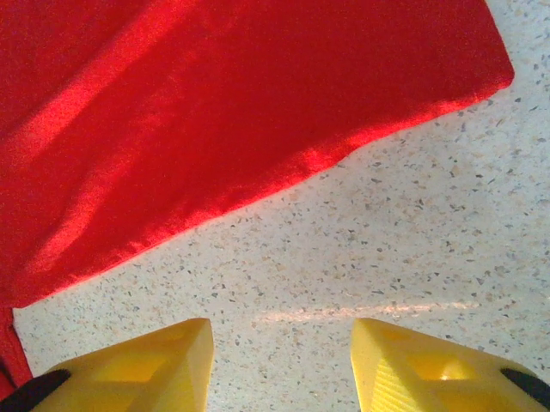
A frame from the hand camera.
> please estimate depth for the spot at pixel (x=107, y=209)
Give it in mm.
approximately 215 millimeters
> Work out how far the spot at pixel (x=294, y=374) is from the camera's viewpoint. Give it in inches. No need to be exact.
approximately 8 inches
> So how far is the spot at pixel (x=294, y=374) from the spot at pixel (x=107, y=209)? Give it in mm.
approximately 155 millimeters
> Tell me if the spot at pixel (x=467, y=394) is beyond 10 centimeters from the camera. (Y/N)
N
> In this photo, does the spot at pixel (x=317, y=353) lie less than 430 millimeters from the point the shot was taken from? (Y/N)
Y
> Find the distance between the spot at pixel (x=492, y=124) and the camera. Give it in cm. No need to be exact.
approximately 13 centimeters
